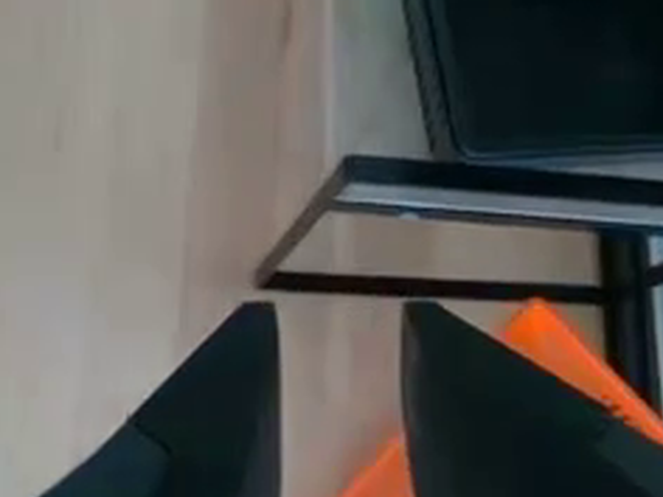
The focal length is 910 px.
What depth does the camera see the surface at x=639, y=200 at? 0.365 m
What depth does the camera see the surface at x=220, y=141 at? 0.513 m
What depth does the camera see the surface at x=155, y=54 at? 0.515 m
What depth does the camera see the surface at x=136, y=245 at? 0.484 m
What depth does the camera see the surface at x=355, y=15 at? 0.380 m
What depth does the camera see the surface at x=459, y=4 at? 0.396 m
